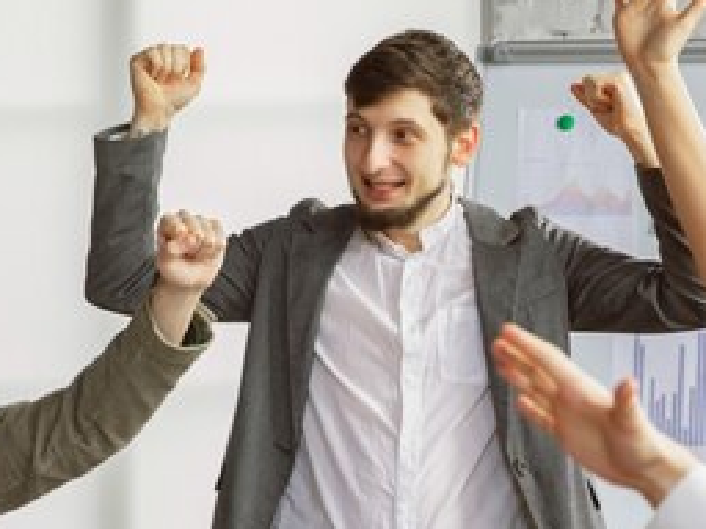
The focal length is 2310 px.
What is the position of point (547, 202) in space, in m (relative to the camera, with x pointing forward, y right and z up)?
(4.74, 0.40, 0.13)

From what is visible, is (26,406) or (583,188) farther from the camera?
(583,188)

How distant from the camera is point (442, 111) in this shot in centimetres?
370

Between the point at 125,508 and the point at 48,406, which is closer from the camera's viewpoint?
the point at 48,406

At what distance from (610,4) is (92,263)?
171cm

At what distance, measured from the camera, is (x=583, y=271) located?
3.73 meters

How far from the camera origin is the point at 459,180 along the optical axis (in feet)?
16.6

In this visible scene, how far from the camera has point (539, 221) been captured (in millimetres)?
3735

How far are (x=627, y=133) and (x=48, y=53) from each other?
2.28 m

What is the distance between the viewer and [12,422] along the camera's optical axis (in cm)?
338

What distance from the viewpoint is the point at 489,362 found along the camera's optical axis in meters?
3.68

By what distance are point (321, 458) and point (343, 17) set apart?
1.88 meters

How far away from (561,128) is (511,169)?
13 centimetres

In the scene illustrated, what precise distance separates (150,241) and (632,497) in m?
1.49

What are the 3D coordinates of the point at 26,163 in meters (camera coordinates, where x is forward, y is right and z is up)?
(5.47, -0.77, 0.24)

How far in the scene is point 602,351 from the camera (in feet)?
15.5

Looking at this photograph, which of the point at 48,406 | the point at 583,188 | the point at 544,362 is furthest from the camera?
the point at 583,188

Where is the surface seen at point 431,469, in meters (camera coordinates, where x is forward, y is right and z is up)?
(3.61, 0.12, -0.32)

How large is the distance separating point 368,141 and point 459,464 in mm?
529

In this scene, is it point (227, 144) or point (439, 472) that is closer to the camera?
point (439, 472)

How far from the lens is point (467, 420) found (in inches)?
144

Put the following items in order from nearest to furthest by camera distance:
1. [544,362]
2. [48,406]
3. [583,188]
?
[544,362], [48,406], [583,188]

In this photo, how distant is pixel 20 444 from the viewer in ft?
11.0
